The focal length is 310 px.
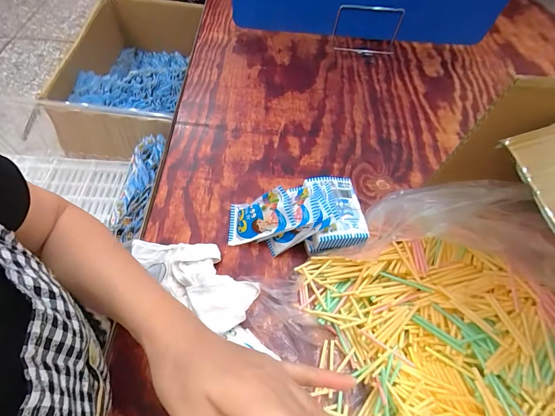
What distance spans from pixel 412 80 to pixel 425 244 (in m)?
0.475

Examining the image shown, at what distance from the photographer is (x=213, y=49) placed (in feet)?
2.283

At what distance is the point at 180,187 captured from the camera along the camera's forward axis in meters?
0.485

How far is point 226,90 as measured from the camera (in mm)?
626

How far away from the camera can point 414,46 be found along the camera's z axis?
0.791 m

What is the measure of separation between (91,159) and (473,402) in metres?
0.858

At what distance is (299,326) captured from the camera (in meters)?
0.368

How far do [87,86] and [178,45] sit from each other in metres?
0.361

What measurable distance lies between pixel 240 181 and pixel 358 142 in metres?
0.235

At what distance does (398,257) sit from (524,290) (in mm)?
124

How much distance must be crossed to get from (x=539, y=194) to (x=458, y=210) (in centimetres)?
7.9

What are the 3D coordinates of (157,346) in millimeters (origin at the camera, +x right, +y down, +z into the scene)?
(-87, 101, 218)

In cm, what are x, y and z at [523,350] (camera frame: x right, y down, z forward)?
(22.8, 13.4, 30.0)

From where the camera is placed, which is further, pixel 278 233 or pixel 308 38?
pixel 308 38

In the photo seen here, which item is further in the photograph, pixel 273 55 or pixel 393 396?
pixel 273 55

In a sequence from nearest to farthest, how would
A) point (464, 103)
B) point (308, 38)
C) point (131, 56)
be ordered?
point (464, 103) < point (308, 38) < point (131, 56)

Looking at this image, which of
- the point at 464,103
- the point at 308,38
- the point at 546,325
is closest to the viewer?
the point at 546,325

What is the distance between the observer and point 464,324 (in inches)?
13.09

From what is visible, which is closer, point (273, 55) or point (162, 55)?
point (273, 55)

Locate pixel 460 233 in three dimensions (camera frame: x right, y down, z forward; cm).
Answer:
(19.5, 2.8, 34.5)

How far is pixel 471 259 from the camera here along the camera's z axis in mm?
373

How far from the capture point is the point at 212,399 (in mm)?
190

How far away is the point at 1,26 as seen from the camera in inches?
67.40
